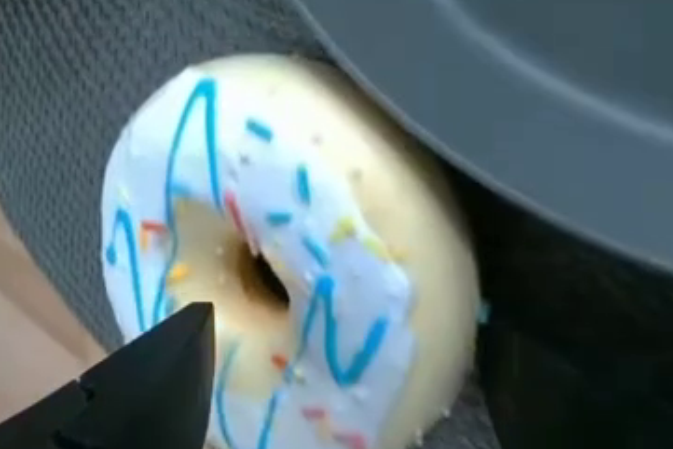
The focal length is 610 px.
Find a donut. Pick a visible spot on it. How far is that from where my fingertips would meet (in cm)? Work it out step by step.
Where the fingertips would meet: pixel (350, 325), depth ≈ 10.9 cm
Donut: pixel (282, 218), depth ≈ 9.9 cm
Ahead = object depth − fingertip depth = 9.9 − 10.9 = -1.0 cm
Right of the fingertips ≈ -1.2 cm
Down from the fingertips ≈ -1.9 cm
Total distance = √(ahead² + right² + down²) = √((-1.0)² + (-1.2)² + (-1.9)²) = 2.5 cm
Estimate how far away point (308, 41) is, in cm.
11.9
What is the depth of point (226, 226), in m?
0.111
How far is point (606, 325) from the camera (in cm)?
10.2
